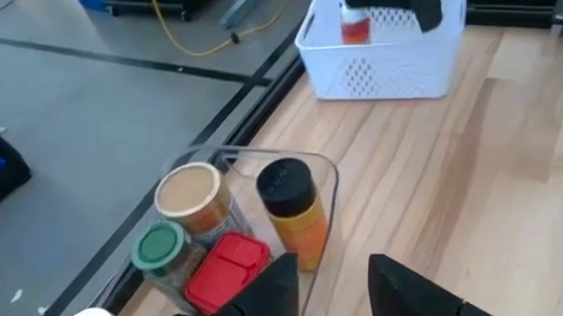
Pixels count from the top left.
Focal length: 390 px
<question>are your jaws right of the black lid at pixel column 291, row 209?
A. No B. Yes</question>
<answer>B. Yes</answer>
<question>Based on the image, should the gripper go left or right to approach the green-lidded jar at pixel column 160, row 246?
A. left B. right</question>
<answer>A. left</answer>
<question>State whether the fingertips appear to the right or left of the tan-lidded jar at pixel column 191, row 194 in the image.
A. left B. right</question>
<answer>B. right</answer>
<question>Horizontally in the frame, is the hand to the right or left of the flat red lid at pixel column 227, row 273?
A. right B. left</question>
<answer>A. right</answer>
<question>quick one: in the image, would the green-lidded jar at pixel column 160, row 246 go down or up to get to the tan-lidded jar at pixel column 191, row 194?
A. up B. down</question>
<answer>A. up</answer>
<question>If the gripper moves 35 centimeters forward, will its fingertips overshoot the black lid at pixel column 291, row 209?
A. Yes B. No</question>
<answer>A. Yes</answer>
